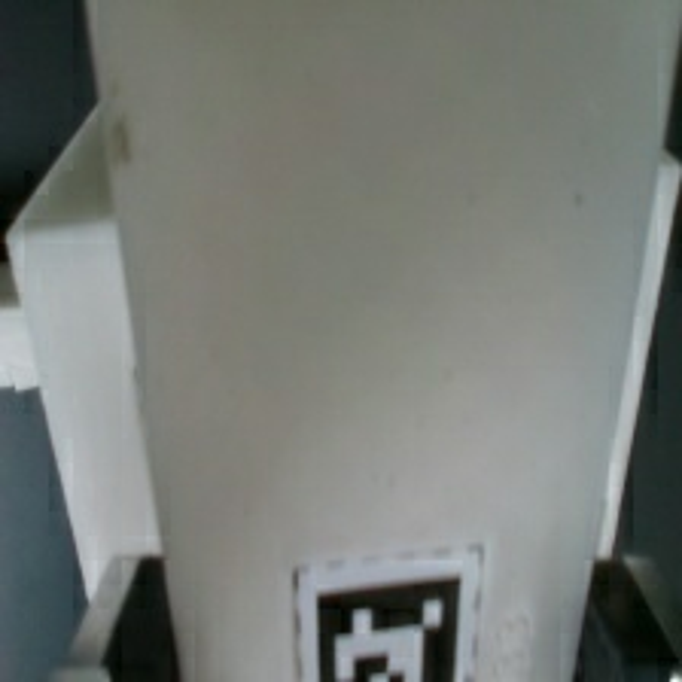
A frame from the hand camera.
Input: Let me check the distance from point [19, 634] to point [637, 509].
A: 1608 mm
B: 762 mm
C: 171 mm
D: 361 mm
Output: D
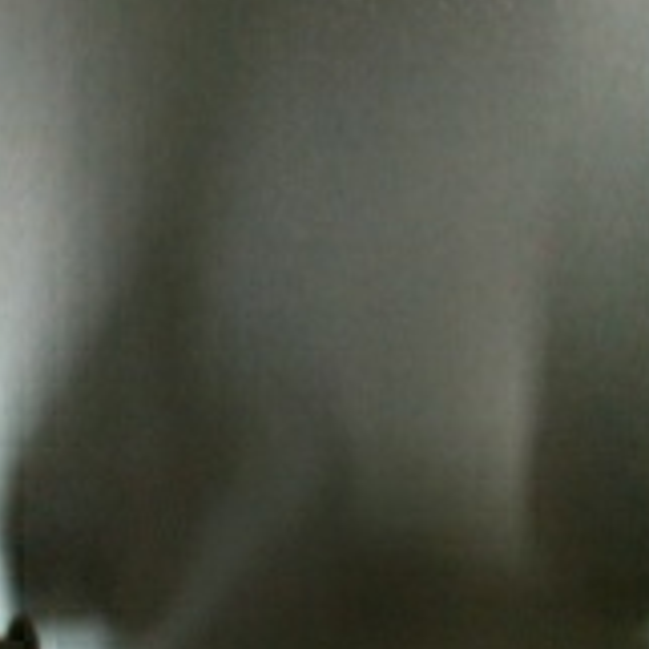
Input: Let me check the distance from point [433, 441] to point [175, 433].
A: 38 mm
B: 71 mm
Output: A
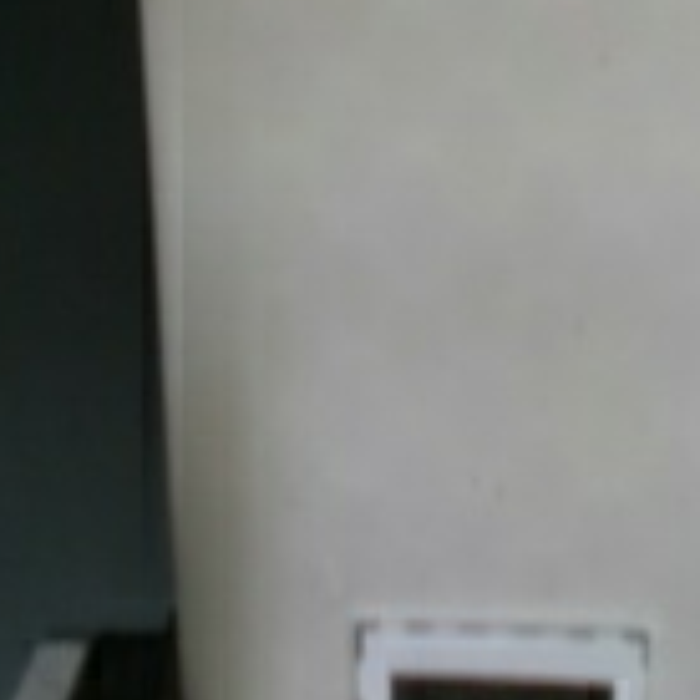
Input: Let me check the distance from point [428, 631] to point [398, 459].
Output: 9 mm
